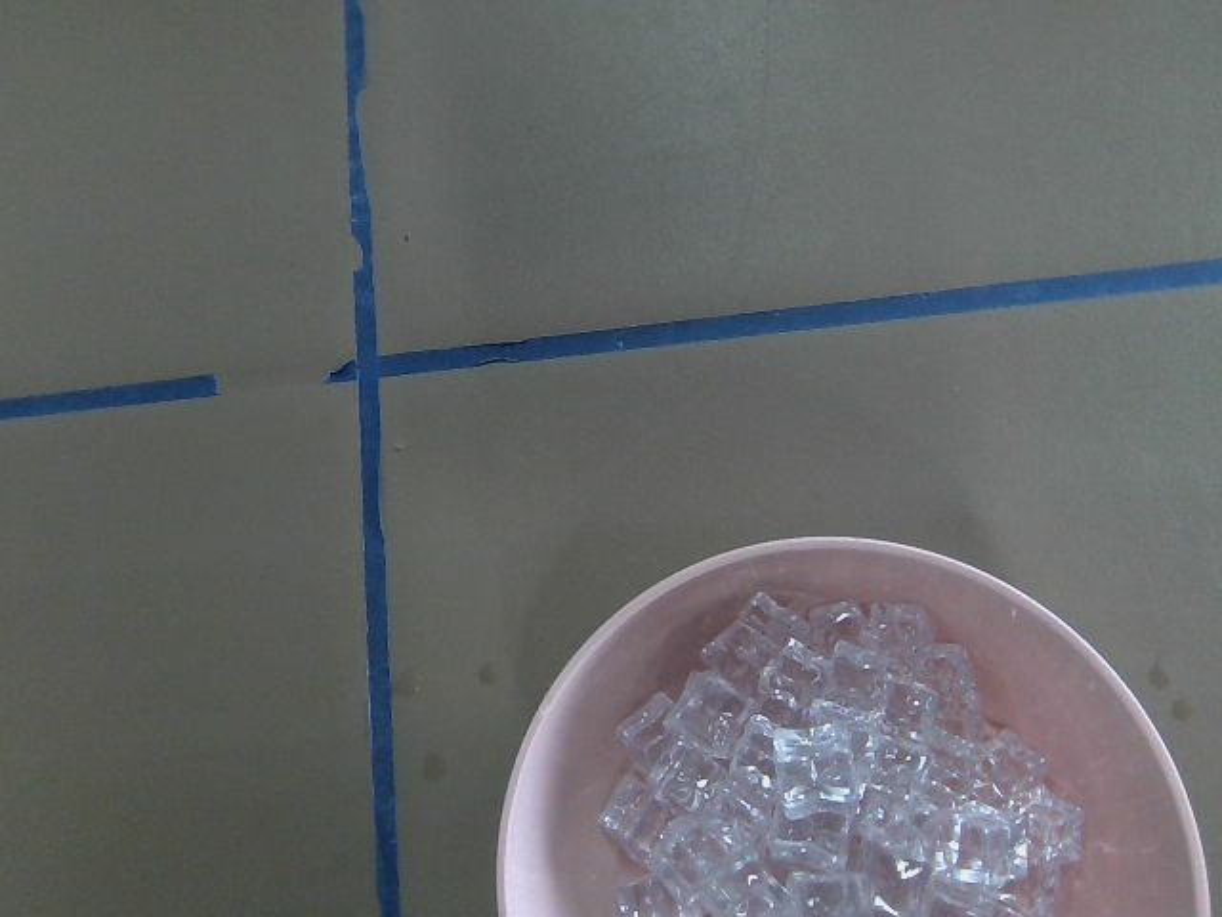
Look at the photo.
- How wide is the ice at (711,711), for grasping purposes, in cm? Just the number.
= 2.4
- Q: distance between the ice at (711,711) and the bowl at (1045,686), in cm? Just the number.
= 11.2
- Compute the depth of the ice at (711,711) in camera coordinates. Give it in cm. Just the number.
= 32.1
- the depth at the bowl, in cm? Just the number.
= 28.5
